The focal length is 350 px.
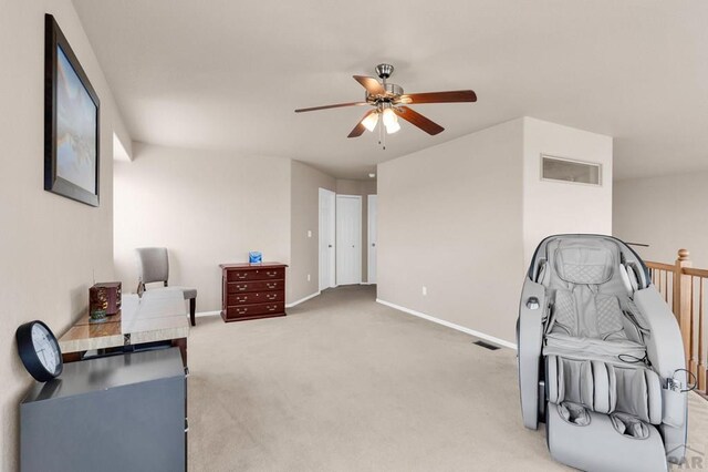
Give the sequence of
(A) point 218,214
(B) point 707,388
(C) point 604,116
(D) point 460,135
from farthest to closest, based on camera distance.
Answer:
(A) point 218,214 → (D) point 460,135 → (C) point 604,116 → (B) point 707,388

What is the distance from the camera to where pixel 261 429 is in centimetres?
224

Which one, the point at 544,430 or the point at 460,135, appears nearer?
the point at 544,430

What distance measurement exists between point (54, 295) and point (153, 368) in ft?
1.98

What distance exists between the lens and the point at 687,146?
4.84 meters

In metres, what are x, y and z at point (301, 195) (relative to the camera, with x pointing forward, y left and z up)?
(6.11, 0.90, 0.69)

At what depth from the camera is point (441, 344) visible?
3.92 metres

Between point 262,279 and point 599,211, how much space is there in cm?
439

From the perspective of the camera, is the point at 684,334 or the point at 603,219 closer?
the point at 684,334

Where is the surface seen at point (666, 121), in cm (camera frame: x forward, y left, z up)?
(377, -332, 122)

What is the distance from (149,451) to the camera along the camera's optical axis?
130 cm

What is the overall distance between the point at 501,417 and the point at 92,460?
2283 mm

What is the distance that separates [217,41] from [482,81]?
6.48 feet

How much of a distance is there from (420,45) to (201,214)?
4.00 metres

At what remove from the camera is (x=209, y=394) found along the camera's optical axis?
2.69m

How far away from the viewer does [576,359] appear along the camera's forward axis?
212 centimetres

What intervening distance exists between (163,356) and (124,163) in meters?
4.13

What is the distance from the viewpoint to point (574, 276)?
2.47 meters

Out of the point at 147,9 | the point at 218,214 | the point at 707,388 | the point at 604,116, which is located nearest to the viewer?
the point at 147,9

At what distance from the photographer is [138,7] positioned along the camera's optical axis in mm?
1934

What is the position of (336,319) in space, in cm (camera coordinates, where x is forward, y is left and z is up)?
(501, 24, -118)

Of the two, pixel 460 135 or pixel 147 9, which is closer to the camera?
pixel 147 9

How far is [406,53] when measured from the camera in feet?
7.83
